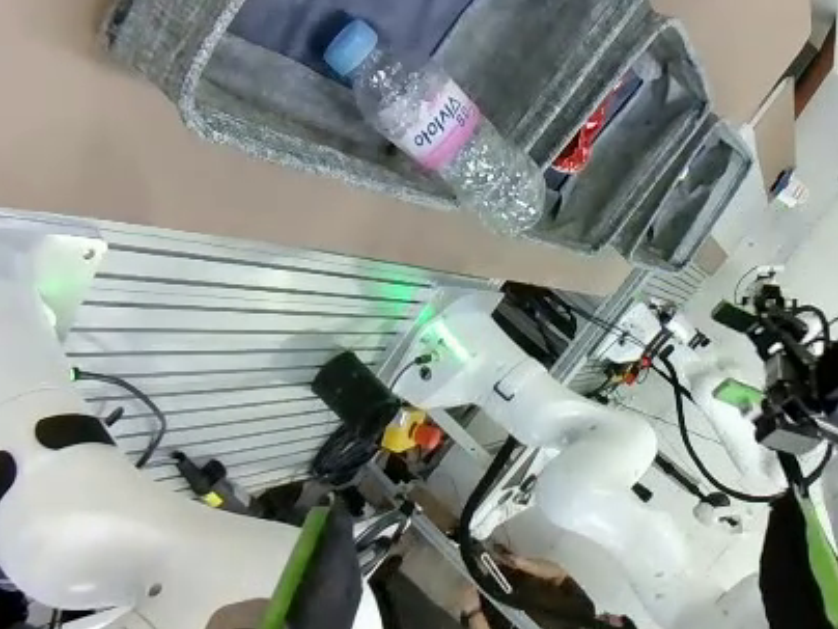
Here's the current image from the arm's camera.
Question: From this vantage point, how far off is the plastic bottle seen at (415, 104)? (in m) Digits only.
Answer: 0.418

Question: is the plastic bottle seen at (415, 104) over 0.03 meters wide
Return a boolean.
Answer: true

